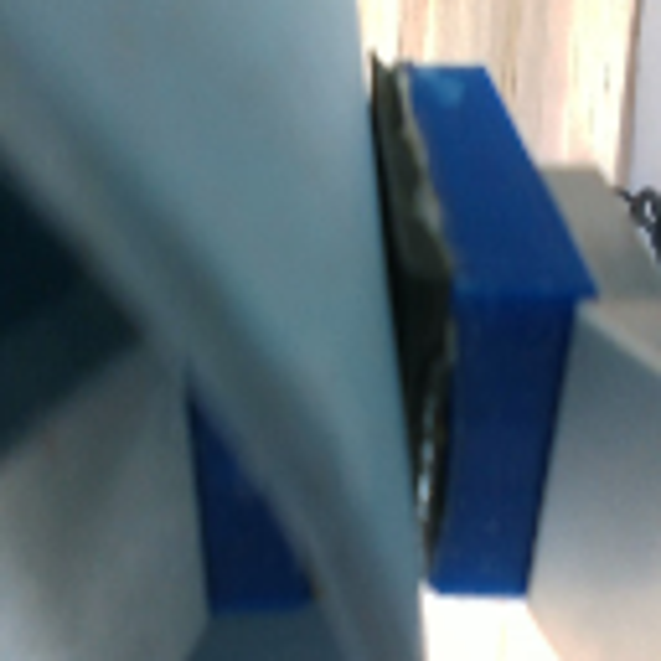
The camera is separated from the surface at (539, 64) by 0.609 m.
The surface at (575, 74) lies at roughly 0.622 m from the camera.
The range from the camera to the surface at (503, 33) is 0.595 m.
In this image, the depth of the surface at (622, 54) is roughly 0.636 m.
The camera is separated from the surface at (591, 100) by 0.630 m.
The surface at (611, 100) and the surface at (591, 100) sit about 0.025 m from each other.
